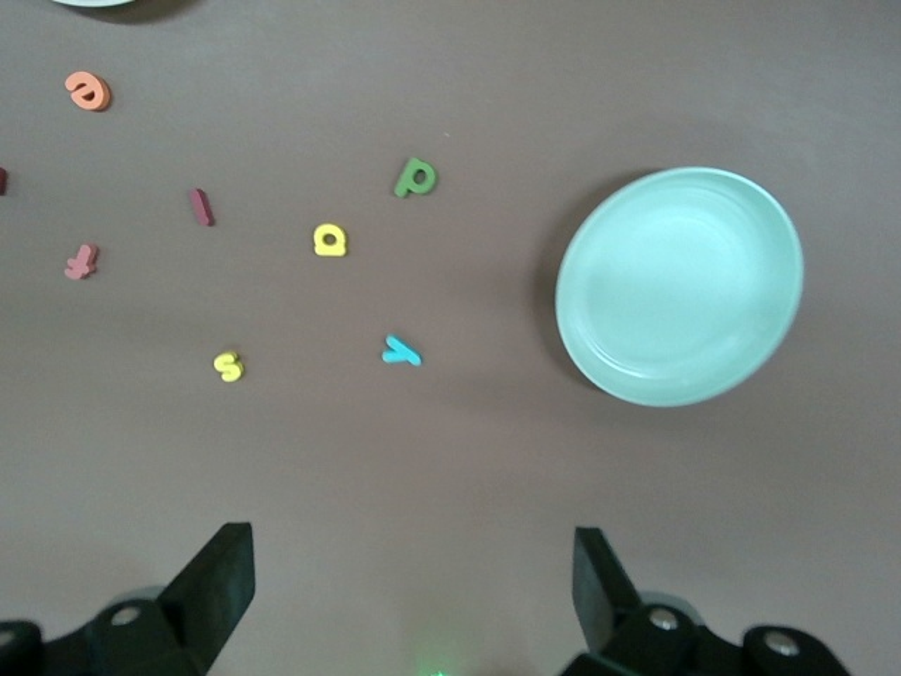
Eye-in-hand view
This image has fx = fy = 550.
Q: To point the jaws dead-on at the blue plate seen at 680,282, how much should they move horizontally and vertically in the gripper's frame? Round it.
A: 8 in to the right / 3 in up.
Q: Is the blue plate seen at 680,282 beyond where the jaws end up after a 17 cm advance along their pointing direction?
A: Yes.
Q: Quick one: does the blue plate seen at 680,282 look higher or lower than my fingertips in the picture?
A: Higher.
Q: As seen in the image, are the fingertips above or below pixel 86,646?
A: Above.
